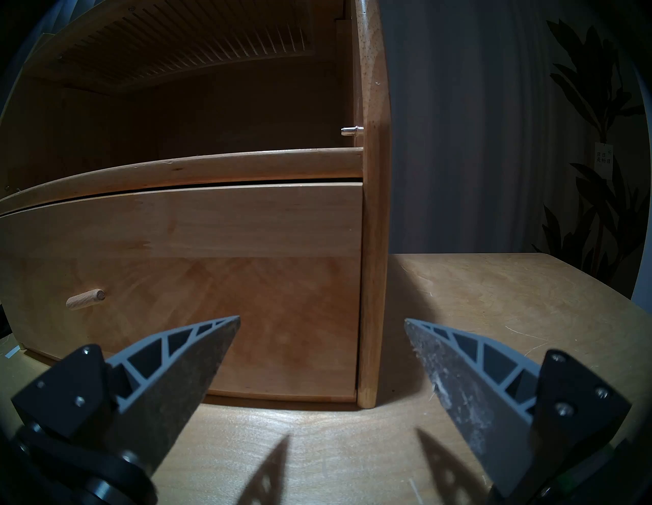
Depth check: is pixel x=412, y=170 in front of pixel x=213, y=286 from the camera's point of view? Reply YES or NO.
Answer: NO
Of pixel x=174, y=165 and pixel x=416, y=147, which one is farther from the camera? Tell me briefly.
Answer: Probably pixel x=416, y=147.
What is the true 3D distance from pixel x=213, y=286 to pixel x=174, y=165? In inches, please. Tell me briefly.
Answer: Roughly 2.7 inches in a straight line.
Range to pixel x=140, y=204? In inches, please. Tell me briefly.
Answer: Depth: 4.9 inches.
i need the depth for pixel x=371, y=428
In inches, please. Tell me briefly.
Answer: Roughly 5.8 inches.
i need the depth for pixel x=309, y=475
In inches, please. Tell me briefly.
Answer: Around 4.7 inches.
How distant is pixel x=309, y=475 from pixel x=416, y=147? In inches, please. Tell me briefly.
Answer: Roughly 37.9 inches in a straight line.
